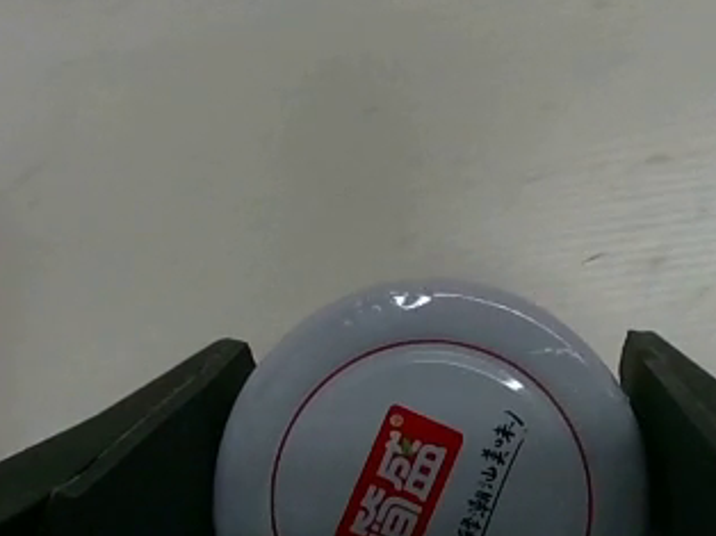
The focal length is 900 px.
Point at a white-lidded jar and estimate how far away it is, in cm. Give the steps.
Location: (429, 502)
Endpoints: (215, 516), (643, 490)
Size in pixels = √((643 - 215)² + (516 - 490)²) = 429 px
Actual size ≈ 5.5 cm
Depth = focal length × actual size / size in pixels = 900 × 5.5 / 429 = 11.5 cm
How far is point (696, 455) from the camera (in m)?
0.101
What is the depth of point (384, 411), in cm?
11.3
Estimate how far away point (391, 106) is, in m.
0.272
